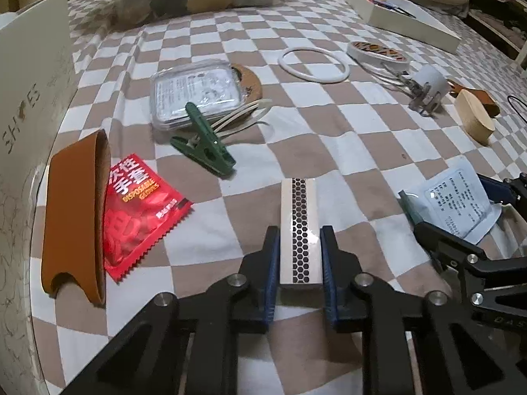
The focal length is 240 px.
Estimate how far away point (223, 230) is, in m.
0.125
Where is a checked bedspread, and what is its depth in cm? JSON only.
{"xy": [339, 123], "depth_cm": 19.9}
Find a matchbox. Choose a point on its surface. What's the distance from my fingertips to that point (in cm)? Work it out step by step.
Where the fingertips would meet: pixel (297, 235), depth ~ 13.1 cm
Matchbox: pixel (300, 229), depth ~ 11.3 cm
Ahead = object depth - fingertip depth = 11.3 - 13.1 = -1.8 cm
Right of the fingertips ~ 0.1 cm
Down from the fingertips ~ -0.8 cm
Total distance = sqrt(ahead**2 + right**2 + down**2) = sqrt((-1.8)**2 + 0.1**2 + (-0.8)**2) = 2.0 cm
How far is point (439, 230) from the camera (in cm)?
13.4
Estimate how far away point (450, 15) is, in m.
0.933
